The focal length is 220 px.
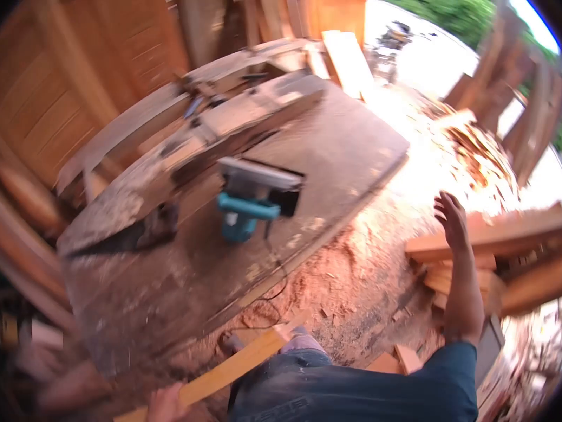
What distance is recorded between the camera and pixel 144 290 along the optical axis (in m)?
0.543

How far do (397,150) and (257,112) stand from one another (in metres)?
0.584

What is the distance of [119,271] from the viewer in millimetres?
558

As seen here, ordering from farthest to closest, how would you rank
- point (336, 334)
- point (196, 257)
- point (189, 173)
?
point (336, 334), point (189, 173), point (196, 257)

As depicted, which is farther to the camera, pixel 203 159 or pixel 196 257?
pixel 203 159

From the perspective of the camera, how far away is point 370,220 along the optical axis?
1.493m

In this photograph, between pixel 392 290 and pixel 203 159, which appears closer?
pixel 203 159

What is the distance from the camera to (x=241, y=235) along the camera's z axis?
55.2 centimetres

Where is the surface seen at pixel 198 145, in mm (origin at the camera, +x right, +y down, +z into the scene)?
(-310, -248, 751)

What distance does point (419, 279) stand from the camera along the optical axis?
1.370m

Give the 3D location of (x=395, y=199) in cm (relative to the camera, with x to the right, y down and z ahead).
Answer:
(96.3, -9.8, 164.2)

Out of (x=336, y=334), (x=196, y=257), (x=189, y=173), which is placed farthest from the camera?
(x=336, y=334)

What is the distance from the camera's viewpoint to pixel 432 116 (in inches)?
84.61

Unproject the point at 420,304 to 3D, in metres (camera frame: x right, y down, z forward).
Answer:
(1.073, 0.705, 1.278)

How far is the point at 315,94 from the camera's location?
83.9 cm

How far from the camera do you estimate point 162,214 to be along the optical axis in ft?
2.008

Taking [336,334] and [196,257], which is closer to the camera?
[196,257]

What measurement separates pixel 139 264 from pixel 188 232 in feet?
0.696

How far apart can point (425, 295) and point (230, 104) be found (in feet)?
5.936

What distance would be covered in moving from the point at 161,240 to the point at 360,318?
4.256 feet

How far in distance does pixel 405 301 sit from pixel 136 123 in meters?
2.095

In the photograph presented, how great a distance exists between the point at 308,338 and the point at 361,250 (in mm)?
876

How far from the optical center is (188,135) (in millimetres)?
776
